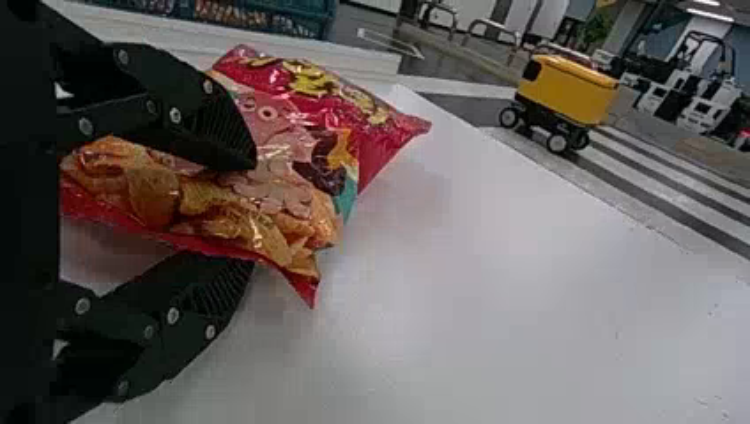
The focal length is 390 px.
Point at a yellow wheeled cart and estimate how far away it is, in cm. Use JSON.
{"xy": [566, 92], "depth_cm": 331.7}
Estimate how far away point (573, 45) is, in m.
12.479
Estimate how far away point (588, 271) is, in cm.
29.7
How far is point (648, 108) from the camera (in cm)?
738.1
